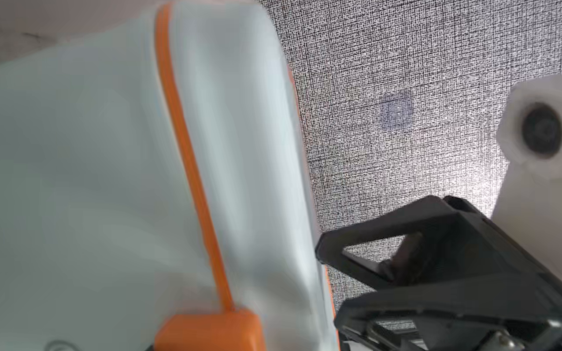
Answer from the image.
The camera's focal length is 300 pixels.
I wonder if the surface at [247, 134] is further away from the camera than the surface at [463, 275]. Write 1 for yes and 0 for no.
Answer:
0
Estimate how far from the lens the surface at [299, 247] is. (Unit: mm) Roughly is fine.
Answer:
89 mm
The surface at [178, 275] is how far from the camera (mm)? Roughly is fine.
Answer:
90 mm
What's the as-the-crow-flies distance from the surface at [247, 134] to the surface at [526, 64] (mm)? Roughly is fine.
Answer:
693 mm
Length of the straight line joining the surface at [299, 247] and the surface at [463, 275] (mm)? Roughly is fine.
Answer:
108 mm
